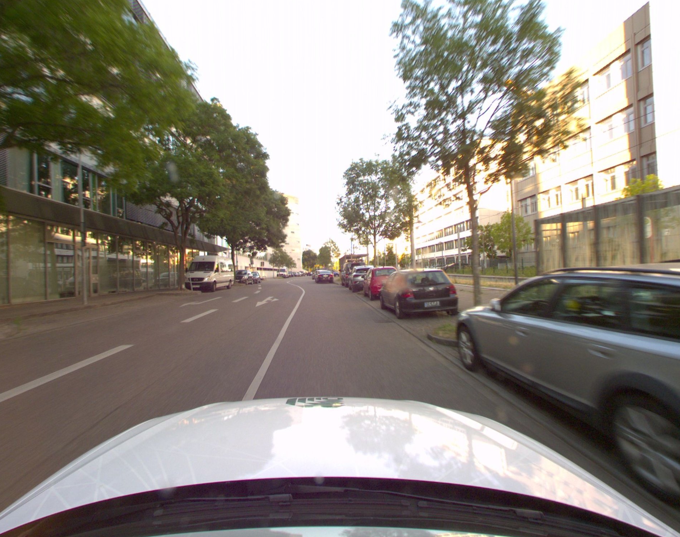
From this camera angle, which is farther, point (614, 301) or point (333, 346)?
point (333, 346)

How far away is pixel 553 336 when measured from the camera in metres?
3.39

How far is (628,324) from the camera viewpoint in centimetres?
274

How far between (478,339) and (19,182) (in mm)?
17879

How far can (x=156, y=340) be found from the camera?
709 centimetres

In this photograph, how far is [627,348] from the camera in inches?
104

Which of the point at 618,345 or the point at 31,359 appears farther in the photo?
the point at 31,359

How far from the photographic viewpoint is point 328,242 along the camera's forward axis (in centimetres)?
6023

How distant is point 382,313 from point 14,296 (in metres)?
14.6

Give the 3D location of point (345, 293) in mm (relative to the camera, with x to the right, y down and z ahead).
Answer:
(200, 1487, 21753)

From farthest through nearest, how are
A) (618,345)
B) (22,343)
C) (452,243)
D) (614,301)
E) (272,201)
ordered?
1. (452,243)
2. (272,201)
3. (22,343)
4. (614,301)
5. (618,345)

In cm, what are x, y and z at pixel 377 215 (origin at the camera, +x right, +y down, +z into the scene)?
(189, -279, 1858)

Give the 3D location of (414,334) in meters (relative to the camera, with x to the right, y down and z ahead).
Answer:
(1.63, 1.46, 8.07)

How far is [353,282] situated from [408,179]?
1259cm

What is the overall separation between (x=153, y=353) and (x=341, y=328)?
14.6ft

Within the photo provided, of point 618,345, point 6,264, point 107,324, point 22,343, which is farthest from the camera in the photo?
point 6,264

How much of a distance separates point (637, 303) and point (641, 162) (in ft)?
122

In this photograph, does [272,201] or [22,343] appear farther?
[272,201]

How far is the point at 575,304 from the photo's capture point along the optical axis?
347 centimetres

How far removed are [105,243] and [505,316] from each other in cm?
2146

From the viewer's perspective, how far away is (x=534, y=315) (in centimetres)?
380

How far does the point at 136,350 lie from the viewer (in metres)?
6.22

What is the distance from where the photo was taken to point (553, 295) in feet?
11.8
